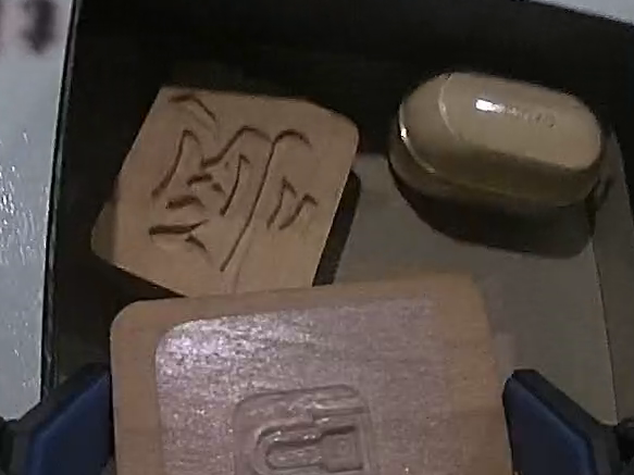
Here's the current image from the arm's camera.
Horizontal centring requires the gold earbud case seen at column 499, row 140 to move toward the left.
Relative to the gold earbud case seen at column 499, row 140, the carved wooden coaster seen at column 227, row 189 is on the left in the image.
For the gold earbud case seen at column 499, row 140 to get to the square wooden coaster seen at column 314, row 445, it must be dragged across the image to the left.
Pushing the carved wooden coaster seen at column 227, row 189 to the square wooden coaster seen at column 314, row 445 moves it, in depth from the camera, closer
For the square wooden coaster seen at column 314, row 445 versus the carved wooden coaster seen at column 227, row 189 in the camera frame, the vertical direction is down.
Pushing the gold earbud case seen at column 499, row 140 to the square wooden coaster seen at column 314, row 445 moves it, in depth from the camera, closer
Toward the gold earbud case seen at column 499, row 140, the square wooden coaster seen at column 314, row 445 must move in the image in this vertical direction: up.
